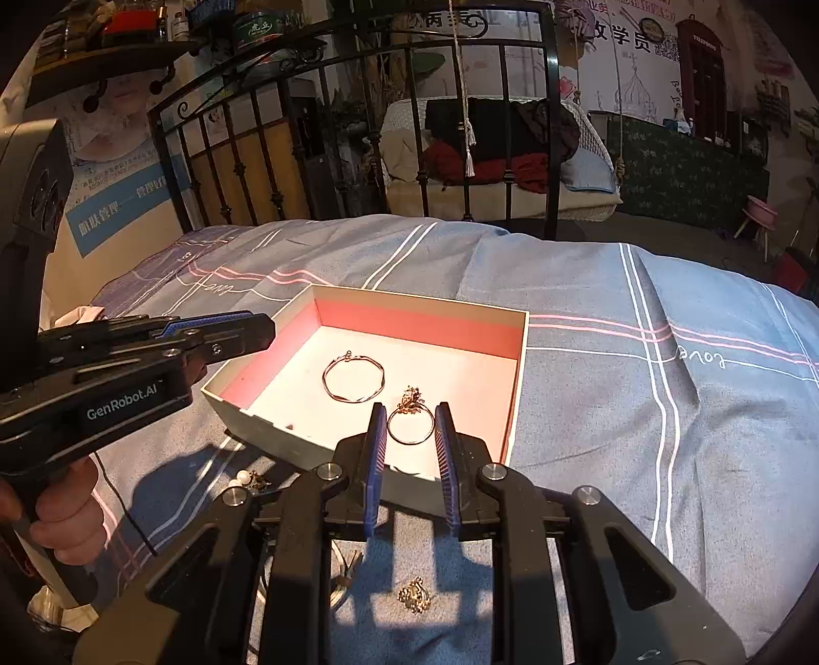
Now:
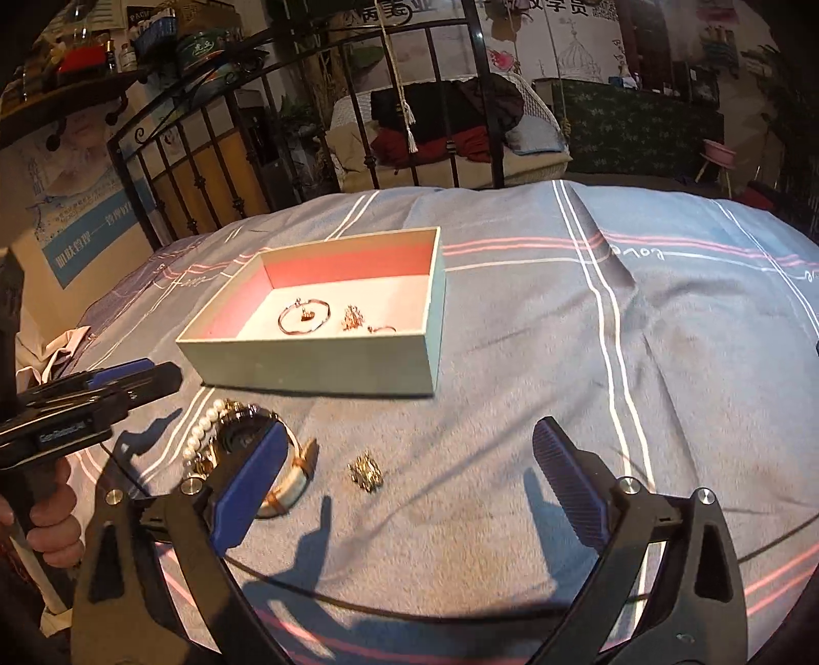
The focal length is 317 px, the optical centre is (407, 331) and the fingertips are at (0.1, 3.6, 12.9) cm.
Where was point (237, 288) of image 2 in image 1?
[281, 325]
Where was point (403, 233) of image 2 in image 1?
[482, 308]
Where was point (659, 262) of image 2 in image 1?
[721, 373]
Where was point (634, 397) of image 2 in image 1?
[674, 530]
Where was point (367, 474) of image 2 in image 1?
[415, 596]
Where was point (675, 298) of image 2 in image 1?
[730, 421]
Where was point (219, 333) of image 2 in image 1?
[252, 375]
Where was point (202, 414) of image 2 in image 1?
[225, 475]
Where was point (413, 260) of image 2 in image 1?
[488, 340]
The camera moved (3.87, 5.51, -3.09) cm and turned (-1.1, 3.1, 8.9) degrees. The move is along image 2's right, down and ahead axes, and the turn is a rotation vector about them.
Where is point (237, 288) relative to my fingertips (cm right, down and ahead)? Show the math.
In image 1: (281, 325)
Lens distortion: too large to triangulate
Estimated depth ≈ 27.7 cm
Right of the camera ≈ -16.7 cm
Down from the camera ≈ -4.2 cm
From the fingertips = (right, down, depth) − fingertips = (-16.7, -4.2, 27.7) − (0.1, 3.6, 12.9) = (-16.8, -7.8, 14.8) cm
Between the fingers? no
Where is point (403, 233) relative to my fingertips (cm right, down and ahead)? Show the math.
In image 1: (482, 308)
Lens distortion: small
Corrected for the turn = (482, 308) rotated by (1.1, -3.1, -8.9) degrees = (459, 292)
Parallax in y = 292 − 233 = 59 px
Pixels from centre = 292 − 331 = -39 px
Depth = (focal length × move down − pixels from centre × move ahead) ÷ parallax = (317 × 5.51 − (-39) × (-3.09)) ÷ 59 = (1746.67 − 120.51) ÷ 59 = 1626.16 ÷ 59 = 27.6 cm
Right of the camera ≈ -0.4 cm
Down from the camera ≈ -8.8 cm
From the fingertips = (right, down, depth) − fingertips = (-0.4, -8.8, 27.6) − (0.1, 3.6, 12.9) = (-0.5, -12.4, 14.7) cm
Between the fingers? no
